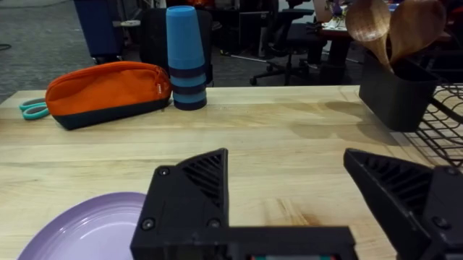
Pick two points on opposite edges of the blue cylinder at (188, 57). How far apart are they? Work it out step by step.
Real span ≈ 7.2 cm
Edge pixels: (167, 59), (203, 56)
Apparent span = √((203 - 167)² + (59 - 56)²) = 36 px
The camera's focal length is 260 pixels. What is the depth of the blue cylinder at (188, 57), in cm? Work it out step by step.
Depth = focal length · real span / apparent span = 260 · 7.2 / 36 = 52.0 cm
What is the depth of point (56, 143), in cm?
48.7
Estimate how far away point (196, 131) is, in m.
0.515
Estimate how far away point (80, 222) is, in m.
0.339
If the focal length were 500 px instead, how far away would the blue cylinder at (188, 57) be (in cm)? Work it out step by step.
Depth = focal length · real span / apparent span = 500 · 7.2 / 36 = 100.0 cm
